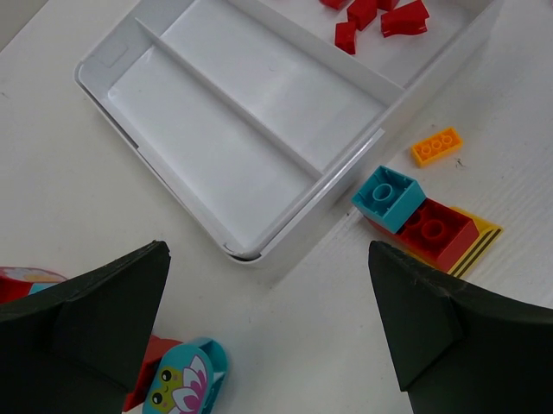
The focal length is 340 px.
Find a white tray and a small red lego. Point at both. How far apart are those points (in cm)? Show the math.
White tray: pixel (252, 116), depth ≈ 28.1 cm
Small red lego: pixel (361, 12), depth ≈ 27.3 cm
Difference across the image ≈ 12.2 cm
Depth difference = 28.1 - 27.3 = 0.8 cm
Distance = sqrt(difference across the image^2 + depth difference^2) = sqrt(12.2^2 + 0.8^2) = 12.2 cm
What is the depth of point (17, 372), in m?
0.067
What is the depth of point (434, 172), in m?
0.245
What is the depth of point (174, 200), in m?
0.302
